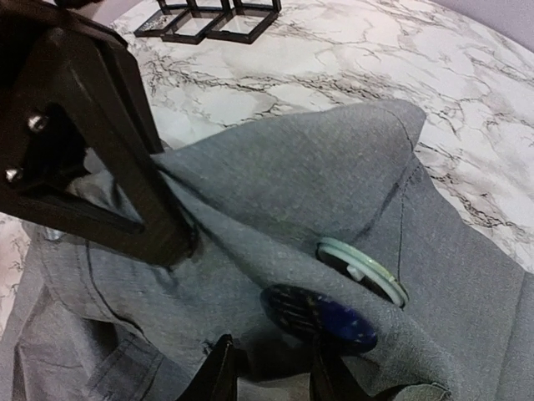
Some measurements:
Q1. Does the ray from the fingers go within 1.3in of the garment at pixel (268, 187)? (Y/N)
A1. N.

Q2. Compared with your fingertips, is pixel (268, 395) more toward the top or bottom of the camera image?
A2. Bottom.

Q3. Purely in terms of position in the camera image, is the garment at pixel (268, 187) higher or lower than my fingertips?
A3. Higher.

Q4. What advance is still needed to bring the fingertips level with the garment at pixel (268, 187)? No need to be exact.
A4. 1in.

